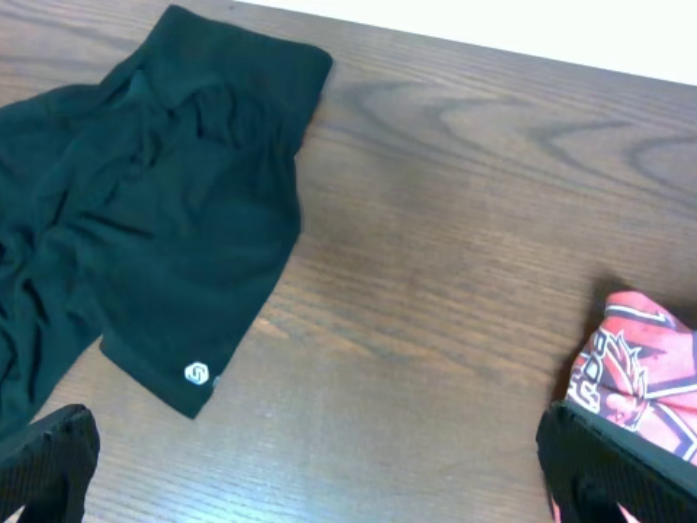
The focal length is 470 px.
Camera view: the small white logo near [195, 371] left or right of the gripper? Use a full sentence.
With respect to the fingers, the small white logo near [195, 371] is located on the left.
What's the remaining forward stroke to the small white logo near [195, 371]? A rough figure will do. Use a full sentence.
Measured along the approach axis, the fingertips are short of the small white logo near [195, 371] by 9 in.
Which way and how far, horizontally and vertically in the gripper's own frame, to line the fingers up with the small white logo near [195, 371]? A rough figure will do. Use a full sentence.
Aligning the claw with the small white logo near [195, 371] in the end effector's frame takes 4 in left and 7 in down.
